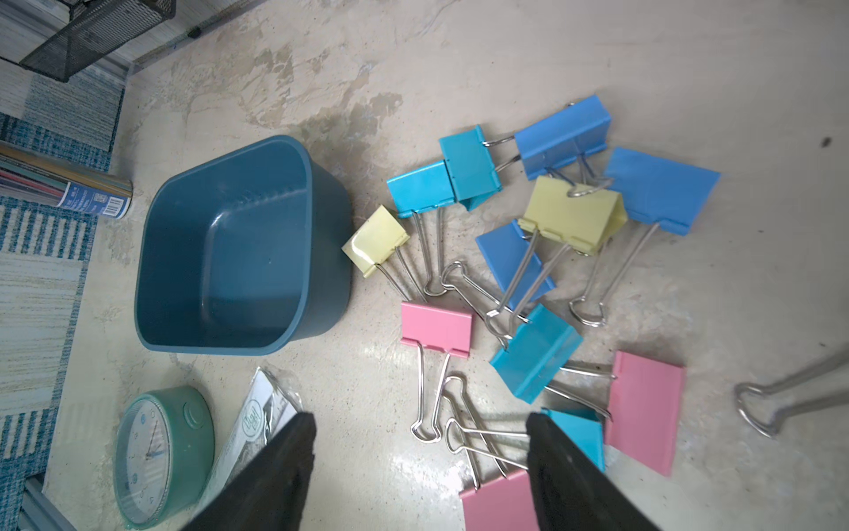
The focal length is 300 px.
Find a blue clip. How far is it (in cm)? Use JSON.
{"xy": [570, 133], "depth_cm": 18.1}
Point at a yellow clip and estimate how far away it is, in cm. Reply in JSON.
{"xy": [381, 235], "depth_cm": 24.7}
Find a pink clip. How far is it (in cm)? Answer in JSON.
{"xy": [437, 328], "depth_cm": 21.2}
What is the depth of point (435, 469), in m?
0.22
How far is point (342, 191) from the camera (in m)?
0.27
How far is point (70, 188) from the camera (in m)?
0.43
